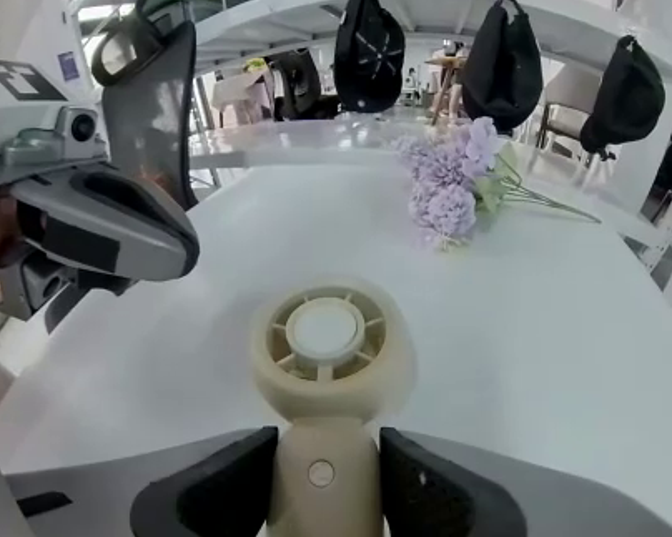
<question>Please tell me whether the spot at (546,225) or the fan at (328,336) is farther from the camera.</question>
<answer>The spot at (546,225), it's more distant.</answer>
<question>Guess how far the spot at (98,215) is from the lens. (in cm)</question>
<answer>9 centimetres, roughly.</answer>
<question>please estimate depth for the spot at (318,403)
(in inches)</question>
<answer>The camera is 4 inches from the spot at (318,403).</answer>
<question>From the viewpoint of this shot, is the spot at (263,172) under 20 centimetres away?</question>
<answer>No.</answer>
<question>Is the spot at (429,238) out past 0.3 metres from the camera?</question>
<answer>No.</answer>
